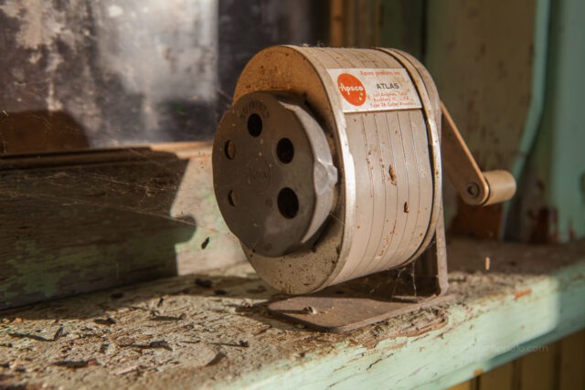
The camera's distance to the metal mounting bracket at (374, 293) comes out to 0.369 m.
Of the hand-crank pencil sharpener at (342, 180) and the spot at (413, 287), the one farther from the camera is the spot at (413, 287).
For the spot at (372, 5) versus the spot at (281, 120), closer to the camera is the spot at (281, 120).
